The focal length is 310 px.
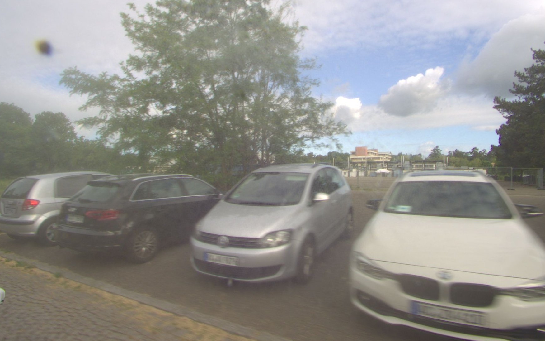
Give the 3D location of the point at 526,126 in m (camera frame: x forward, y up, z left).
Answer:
(38.77, 5.45, -32.50)

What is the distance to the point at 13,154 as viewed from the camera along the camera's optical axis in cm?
5555

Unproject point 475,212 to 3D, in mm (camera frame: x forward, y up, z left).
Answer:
(3723, -496, -2491)

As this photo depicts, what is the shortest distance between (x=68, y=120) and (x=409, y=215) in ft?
209

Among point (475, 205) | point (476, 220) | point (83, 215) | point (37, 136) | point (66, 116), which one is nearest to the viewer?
point (476, 220)

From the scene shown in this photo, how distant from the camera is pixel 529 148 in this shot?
34132 mm

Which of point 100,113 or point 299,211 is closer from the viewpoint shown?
point 299,211

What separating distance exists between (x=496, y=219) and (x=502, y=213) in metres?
0.67

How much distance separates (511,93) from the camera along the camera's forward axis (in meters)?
40.2

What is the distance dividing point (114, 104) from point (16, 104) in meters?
87.0

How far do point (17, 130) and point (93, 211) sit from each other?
230ft

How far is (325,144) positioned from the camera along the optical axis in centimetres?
1509

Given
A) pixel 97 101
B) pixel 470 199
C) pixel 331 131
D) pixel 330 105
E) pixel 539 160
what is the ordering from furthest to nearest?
pixel 539 160, pixel 330 105, pixel 331 131, pixel 97 101, pixel 470 199

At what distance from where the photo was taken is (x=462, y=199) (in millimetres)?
4574

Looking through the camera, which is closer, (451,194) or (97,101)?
(451,194)

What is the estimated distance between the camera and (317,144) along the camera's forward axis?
49.1 feet

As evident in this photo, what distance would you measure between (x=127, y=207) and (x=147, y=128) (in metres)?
6.06

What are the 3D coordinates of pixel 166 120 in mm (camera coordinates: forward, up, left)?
(12769, 2011, 4409)

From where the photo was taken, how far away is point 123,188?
16.7 feet

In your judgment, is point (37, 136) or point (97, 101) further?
point (37, 136)

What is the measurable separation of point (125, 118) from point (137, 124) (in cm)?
44

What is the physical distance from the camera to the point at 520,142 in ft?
113

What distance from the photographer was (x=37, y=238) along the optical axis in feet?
23.1
